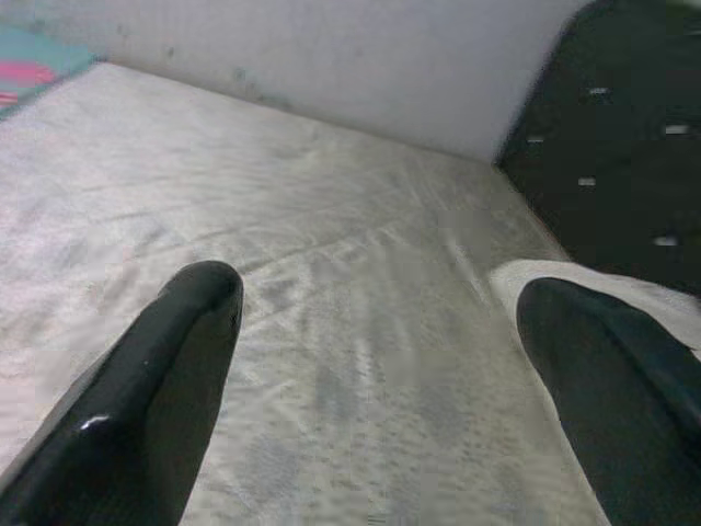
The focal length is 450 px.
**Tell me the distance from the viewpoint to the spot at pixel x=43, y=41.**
That's 113.3cm.

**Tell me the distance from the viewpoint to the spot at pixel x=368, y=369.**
That's 61.9cm.

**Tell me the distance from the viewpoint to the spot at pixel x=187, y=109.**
That's 110.8cm.

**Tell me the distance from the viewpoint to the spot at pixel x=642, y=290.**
That's 72.9cm.

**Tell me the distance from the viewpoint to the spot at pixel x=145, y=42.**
That's 119.2cm.

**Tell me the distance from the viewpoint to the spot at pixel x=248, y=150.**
That's 103.0cm.

